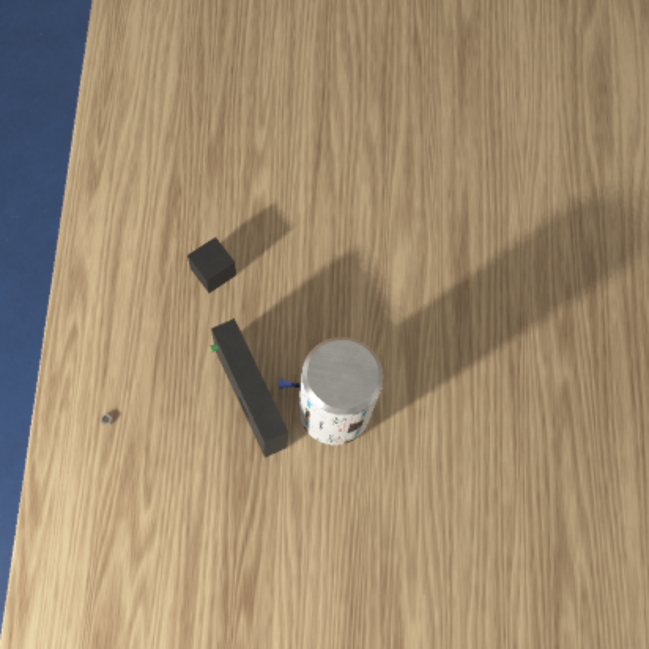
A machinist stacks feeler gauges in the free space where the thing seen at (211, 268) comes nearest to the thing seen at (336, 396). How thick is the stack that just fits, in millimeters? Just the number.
131

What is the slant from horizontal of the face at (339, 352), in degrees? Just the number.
0

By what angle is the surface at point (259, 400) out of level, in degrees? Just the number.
0

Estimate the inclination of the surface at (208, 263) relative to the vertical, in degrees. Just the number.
89

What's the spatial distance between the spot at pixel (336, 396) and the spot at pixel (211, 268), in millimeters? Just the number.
204

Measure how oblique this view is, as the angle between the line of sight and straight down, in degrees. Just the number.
20

